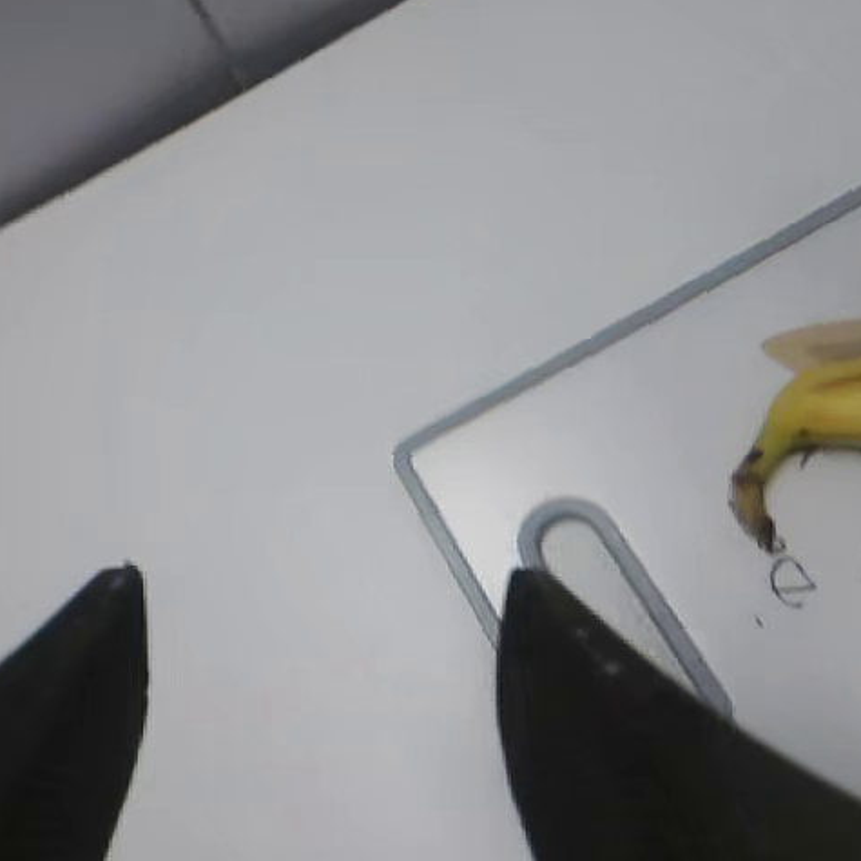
[request] Distance from the jaw tips to the cutting board @ [483, 472] along the approach axis?
[reply] 25.7 cm.
[request] State the lateral offset of the cutting board @ [483, 472] with respect to the gripper tips.
[reply] 7.5 cm right.
